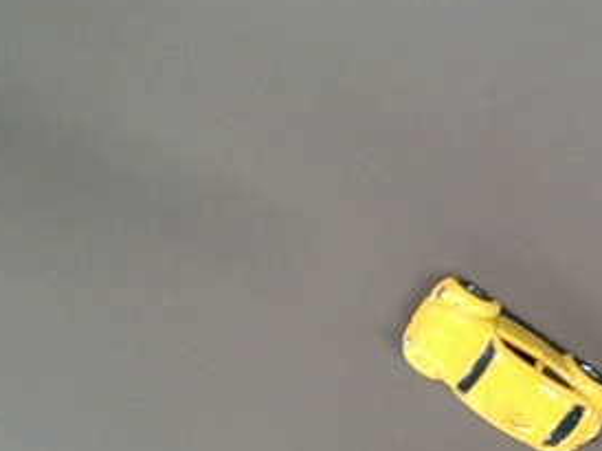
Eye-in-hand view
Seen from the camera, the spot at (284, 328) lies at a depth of 17.2 inches.
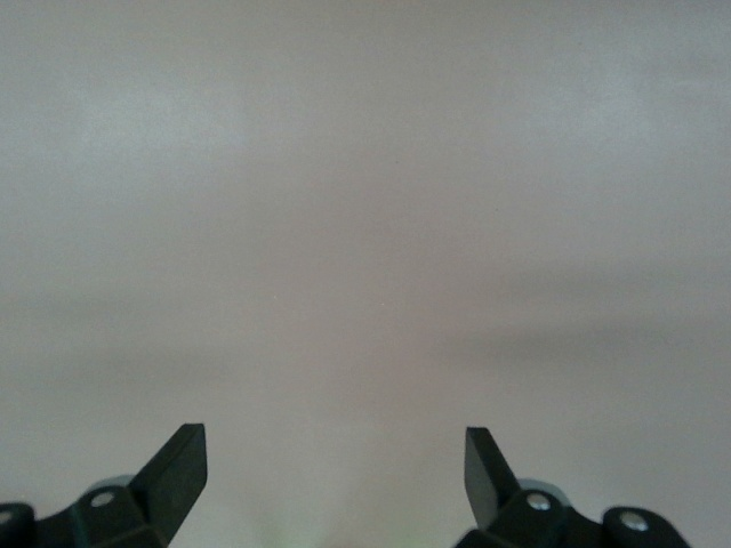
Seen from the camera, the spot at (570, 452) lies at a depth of 22.9 inches.
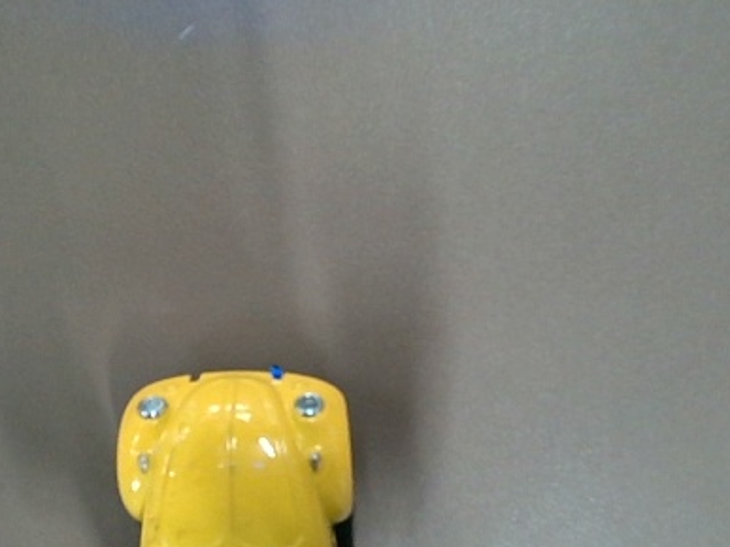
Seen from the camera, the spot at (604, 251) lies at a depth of 6.0 inches.
